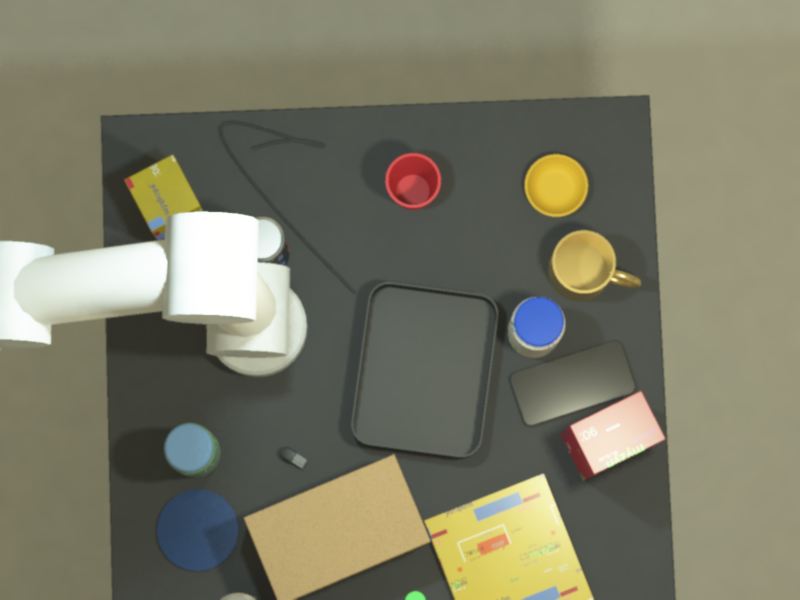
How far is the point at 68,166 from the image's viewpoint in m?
3.80

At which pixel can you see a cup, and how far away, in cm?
[413, 181], 289.0 cm

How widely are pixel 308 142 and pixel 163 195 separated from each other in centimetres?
22.9

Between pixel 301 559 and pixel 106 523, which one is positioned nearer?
pixel 301 559

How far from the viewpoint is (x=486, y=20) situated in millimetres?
3830

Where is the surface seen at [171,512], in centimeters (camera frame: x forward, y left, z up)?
(284.2, 27.5, -25.6)

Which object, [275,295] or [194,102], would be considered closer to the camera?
[275,295]

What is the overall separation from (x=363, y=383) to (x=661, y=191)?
3.545 ft

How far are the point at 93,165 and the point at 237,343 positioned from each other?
1231 millimetres

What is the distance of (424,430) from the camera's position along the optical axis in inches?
112.38

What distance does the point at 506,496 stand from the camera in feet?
9.29

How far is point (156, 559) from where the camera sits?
9.315 ft

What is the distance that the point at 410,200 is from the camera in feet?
9.47

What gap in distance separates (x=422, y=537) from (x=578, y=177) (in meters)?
0.49

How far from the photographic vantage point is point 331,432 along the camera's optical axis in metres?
2.86

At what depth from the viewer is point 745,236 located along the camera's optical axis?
378.8 centimetres

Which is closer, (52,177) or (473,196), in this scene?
(473,196)

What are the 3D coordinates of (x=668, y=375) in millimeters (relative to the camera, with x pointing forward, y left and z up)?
(3761, -428, -120)

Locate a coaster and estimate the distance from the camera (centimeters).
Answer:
[197,530], 283.9 centimeters
